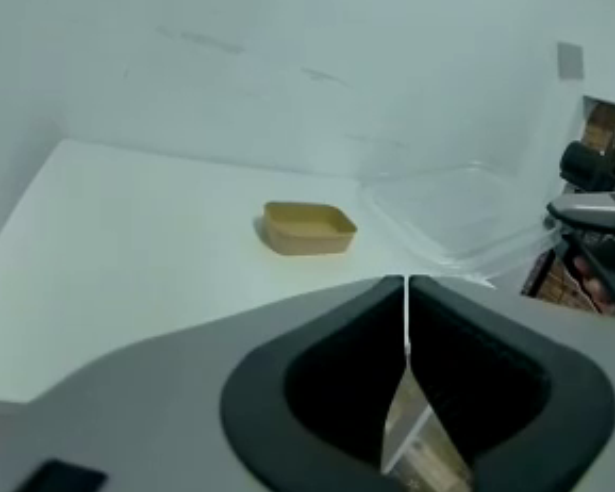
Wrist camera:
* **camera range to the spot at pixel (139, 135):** 73.6 centimeters
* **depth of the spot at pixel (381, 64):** 83.3 centimeters
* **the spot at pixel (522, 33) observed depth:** 93.4 centimeters
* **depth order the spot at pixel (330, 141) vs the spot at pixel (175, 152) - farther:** the spot at pixel (330, 141)
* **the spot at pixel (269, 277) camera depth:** 52.9 centimeters
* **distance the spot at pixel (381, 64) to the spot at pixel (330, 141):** 28.4 centimeters
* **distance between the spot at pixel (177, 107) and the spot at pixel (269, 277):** 48.4 centimeters
